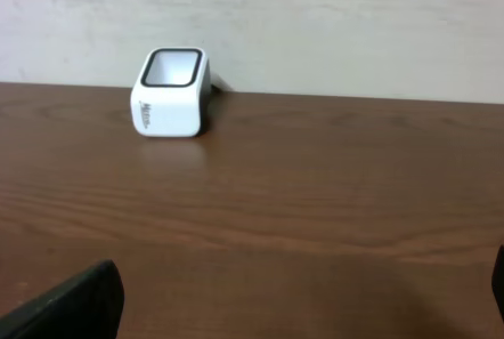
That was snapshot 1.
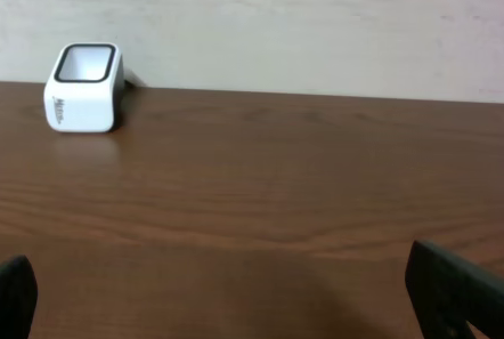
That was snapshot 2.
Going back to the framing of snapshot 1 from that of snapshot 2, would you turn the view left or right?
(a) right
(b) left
(b) left
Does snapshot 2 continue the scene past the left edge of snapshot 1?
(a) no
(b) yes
(a) no
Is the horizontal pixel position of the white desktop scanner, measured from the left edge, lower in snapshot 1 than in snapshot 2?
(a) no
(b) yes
(a) no
